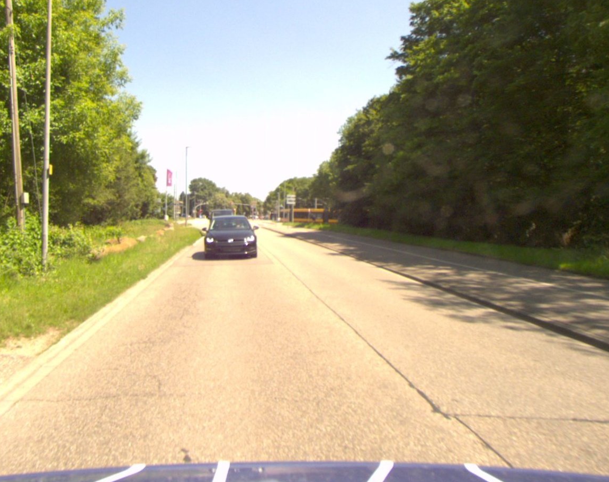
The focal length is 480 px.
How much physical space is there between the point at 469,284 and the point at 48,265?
10.1m

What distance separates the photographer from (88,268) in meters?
11.5

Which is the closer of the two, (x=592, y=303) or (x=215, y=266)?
(x=592, y=303)

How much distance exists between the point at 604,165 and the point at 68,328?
1672 centimetres

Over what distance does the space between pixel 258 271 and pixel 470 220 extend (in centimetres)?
1978

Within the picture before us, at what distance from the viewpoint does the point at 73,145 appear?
40.4ft

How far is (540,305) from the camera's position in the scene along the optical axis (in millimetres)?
10240

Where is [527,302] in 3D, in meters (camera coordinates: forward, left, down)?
(10.43, -4.20, 1.18)

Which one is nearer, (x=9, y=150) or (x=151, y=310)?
(x=151, y=310)

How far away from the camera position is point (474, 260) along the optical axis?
62.7 feet

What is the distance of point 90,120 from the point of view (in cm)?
1253

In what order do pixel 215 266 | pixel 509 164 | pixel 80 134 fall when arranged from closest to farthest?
pixel 80 134
pixel 215 266
pixel 509 164

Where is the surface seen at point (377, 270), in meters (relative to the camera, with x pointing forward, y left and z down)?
(15.96, -2.08, 0.90)

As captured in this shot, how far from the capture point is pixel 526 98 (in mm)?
21748

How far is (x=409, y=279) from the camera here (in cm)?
1368

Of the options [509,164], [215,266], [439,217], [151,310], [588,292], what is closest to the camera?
[151,310]

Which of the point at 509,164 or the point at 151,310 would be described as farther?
the point at 509,164

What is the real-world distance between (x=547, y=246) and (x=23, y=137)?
2300cm

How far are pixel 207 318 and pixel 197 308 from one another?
0.89m

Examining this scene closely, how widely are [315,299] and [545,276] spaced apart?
8.25 metres

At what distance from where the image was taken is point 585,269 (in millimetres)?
13941

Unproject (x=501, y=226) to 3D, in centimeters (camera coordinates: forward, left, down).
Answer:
(2859, -1027, -89)

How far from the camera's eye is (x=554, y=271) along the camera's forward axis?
1494 cm
